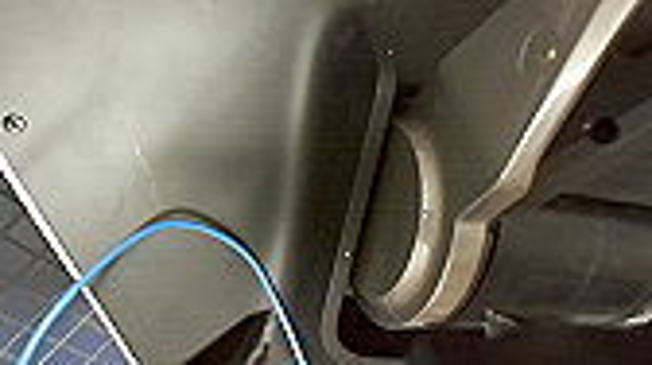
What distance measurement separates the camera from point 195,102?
0.194 metres

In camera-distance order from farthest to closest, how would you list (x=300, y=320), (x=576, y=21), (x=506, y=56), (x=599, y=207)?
1. (x=300, y=320)
2. (x=599, y=207)
3. (x=506, y=56)
4. (x=576, y=21)

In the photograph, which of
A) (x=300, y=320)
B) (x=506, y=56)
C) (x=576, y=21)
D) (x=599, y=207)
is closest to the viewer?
(x=576, y=21)

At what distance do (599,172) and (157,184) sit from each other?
20.4 cm

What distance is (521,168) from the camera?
4.94 inches

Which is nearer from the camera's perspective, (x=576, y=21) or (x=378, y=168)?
(x=576, y=21)

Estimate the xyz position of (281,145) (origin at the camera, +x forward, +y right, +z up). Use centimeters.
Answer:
(21.1, -2.4, 2.8)

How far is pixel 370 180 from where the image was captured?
18.9 cm

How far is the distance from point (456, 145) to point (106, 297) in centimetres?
20.0

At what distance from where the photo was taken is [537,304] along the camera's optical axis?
0.167 m

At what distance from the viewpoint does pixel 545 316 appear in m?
0.173

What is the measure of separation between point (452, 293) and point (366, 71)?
0.119 m

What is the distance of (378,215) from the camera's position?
0.189 m

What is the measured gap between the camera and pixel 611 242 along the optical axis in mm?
170

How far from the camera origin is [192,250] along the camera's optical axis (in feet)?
0.673

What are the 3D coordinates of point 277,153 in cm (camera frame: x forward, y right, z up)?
(21.1, -2.7, 2.3)

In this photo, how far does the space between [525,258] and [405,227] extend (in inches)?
2.13

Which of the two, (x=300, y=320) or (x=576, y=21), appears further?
(x=300, y=320)

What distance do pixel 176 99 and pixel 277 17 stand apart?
7.4cm

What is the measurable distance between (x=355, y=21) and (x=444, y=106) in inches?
3.22

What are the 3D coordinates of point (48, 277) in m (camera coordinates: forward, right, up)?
(0.483, -0.383, -0.122)

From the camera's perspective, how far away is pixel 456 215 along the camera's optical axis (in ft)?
0.472

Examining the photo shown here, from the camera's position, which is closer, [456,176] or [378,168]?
[456,176]
